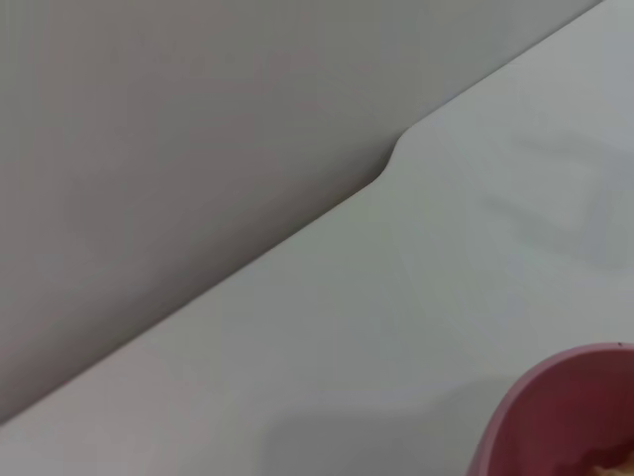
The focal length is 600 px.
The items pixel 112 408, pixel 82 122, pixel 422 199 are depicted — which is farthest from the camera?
pixel 422 199

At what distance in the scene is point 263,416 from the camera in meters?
0.328

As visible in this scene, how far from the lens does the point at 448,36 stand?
425 mm

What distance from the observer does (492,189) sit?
405mm

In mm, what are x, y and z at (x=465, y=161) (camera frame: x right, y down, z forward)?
(109, -56, 426)

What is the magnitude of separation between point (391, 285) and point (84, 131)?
193mm

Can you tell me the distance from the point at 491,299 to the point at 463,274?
2.4 cm

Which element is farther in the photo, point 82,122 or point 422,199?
point 422,199

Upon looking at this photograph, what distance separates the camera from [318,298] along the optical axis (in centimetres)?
37.1

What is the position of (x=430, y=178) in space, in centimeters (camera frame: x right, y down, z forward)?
(8.4, -4.4, 42.1)

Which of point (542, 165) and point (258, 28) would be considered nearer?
point (258, 28)

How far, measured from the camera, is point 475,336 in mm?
338

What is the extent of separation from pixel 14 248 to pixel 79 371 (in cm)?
11.5

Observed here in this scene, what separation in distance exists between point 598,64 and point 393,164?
182 mm

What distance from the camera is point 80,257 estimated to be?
0.343m

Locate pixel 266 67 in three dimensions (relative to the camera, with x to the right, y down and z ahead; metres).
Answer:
(-0.025, -0.098, 0.344)

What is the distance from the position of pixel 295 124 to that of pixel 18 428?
243mm

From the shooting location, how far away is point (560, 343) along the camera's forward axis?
0.328 meters

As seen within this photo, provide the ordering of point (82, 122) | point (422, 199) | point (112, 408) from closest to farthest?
point (82, 122), point (112, 408), point (422, 199)

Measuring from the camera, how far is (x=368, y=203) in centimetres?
41.5

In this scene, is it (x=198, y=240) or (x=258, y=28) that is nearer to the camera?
(x=258, y=28)

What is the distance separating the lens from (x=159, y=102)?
31.5cm

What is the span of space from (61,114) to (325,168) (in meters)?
0.189
